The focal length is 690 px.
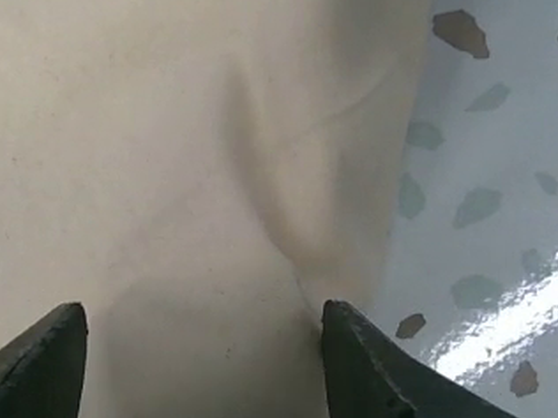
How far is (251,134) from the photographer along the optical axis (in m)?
0.163

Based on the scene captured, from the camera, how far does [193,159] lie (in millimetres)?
161

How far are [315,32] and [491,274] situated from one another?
0.103m

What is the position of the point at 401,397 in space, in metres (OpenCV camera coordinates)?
(0.016, 0.025, 0.093)

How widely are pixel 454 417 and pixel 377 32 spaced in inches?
4.22

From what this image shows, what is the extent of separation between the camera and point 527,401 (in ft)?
0.713

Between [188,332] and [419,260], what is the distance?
0.298ft

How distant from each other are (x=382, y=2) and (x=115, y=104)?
0.069 meters

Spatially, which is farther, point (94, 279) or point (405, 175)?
point (405, 175)

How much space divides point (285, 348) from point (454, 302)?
0.262 ft

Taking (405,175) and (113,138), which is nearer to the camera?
(113,138)

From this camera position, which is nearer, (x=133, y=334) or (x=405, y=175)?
(x=133, y=334)

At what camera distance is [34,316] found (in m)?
0.166

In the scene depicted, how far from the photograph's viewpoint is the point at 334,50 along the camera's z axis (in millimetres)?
164

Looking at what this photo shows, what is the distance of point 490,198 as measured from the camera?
0.220 metres

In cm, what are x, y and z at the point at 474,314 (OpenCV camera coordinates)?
(6.1, 3.3, 22.0)

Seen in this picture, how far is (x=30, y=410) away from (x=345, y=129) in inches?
3.86

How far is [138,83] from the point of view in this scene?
0.535 feet

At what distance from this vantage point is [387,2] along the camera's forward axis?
0.554 ft

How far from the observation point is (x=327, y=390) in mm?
150

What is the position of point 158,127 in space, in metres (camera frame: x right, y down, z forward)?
(-0.029, -0.019, 0.163)
